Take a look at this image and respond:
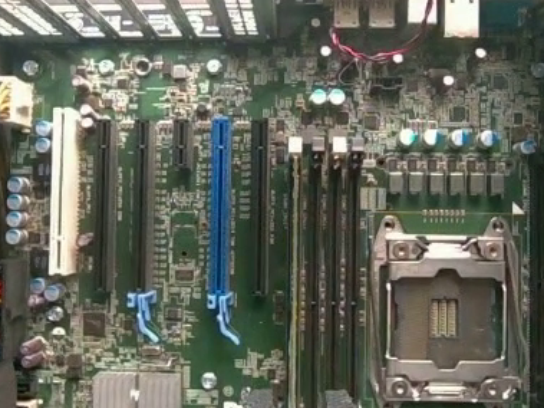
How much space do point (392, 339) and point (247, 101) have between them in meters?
0.15

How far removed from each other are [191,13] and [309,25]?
68mm

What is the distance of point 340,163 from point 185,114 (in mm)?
87

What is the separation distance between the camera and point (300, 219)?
0.972 feet

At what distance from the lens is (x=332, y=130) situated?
294 mm

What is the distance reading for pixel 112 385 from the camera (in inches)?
11.36

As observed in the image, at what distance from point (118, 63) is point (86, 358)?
0.16 m

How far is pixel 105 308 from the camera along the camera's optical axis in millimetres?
301

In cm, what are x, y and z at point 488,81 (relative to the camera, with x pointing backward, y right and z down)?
(-29.6, 11.4, -6.5)

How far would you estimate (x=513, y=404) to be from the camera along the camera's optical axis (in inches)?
11.49

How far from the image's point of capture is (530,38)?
0.30 m

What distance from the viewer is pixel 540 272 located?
0.951 ft

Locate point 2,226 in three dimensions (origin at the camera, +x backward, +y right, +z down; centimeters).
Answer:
(-30.2, -14.5, 1.2)

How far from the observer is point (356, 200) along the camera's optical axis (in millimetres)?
295

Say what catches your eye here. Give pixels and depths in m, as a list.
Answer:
- square metal socket (445,309): 0.292 m
- green board (188,339): 0.299 m
